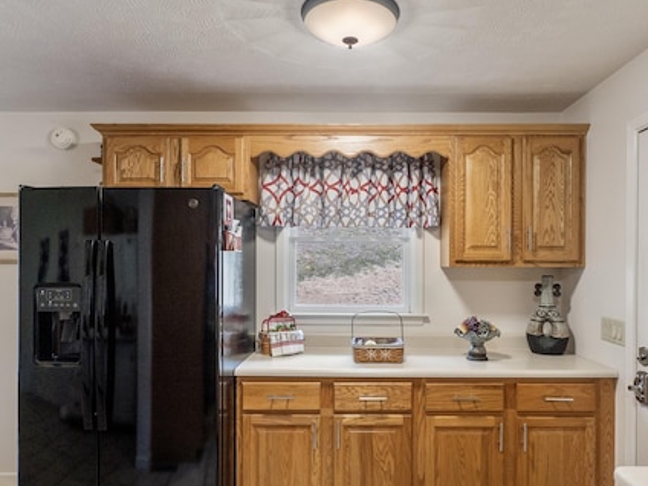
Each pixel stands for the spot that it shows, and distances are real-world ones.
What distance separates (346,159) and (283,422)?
158cm

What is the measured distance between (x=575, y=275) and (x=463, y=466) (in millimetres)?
1294

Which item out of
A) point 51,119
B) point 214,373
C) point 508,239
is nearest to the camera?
point 214,373

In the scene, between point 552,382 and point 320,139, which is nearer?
point 552,382

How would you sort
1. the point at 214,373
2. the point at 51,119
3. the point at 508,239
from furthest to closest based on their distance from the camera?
the point at 51,119 → the point at 508,239 → the point at 214,373

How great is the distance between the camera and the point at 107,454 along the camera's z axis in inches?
90.5

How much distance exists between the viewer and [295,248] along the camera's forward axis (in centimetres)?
327

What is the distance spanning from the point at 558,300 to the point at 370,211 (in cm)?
130

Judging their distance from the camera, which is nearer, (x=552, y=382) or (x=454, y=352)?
(x=552, y=382)

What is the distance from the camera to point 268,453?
254 cm

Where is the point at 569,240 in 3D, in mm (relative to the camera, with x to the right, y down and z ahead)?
(1394, -12, 2804)

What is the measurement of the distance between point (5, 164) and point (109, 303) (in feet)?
5.63

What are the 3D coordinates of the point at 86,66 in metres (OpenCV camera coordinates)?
(-1.15, -0.85, 2.57)

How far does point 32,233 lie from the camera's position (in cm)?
234

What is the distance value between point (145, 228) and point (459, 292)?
6.23ft

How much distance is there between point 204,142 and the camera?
2.95m

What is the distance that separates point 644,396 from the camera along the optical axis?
2.21m

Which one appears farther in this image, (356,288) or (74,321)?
(356,288)

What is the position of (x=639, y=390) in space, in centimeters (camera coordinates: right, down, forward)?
(146, 68, 224)

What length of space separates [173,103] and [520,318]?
2.51 m

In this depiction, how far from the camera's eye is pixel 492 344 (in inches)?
123

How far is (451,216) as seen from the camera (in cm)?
289

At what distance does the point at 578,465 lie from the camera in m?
2.45
